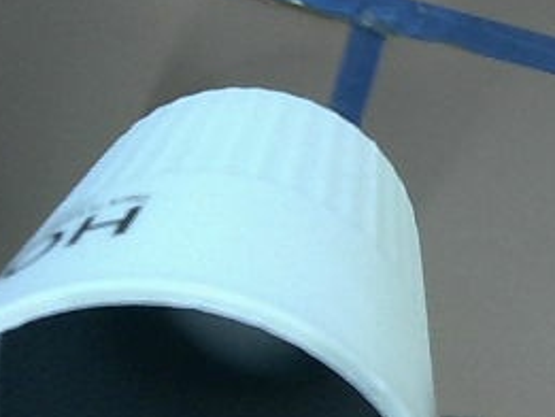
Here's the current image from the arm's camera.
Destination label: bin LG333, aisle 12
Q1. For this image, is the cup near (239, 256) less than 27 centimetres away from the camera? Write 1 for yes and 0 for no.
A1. 1

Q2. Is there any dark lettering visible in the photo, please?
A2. Yes, there is.

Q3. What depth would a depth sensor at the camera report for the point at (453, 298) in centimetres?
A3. 27.4 centimetres

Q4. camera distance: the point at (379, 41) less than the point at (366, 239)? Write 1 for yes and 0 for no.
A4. 0

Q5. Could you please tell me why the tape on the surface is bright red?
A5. It's actually blue, not red.

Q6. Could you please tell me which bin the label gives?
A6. The label gives bin LG333.

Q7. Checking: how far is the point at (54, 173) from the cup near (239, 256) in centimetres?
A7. 11.7 centimetres

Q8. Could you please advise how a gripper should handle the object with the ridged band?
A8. Please grip it gently around its outer wall so that it isn't crushed or dented.

